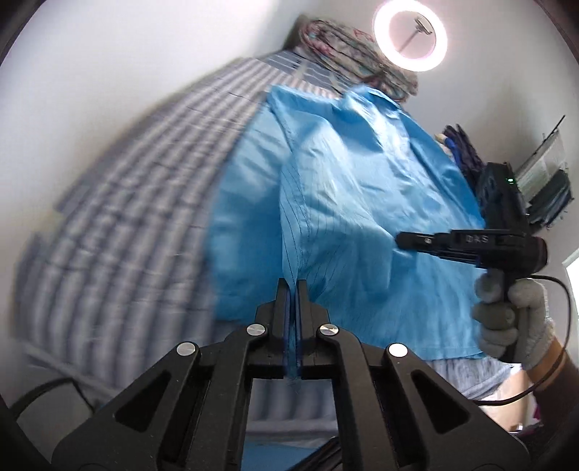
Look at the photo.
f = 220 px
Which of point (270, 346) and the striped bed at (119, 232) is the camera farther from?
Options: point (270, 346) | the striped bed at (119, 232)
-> the striped bed at (119, 232)
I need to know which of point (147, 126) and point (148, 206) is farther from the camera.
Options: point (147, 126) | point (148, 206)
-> point (147, 126)
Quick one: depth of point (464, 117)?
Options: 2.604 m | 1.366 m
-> 1.366 m
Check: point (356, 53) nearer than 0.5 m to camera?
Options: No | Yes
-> No
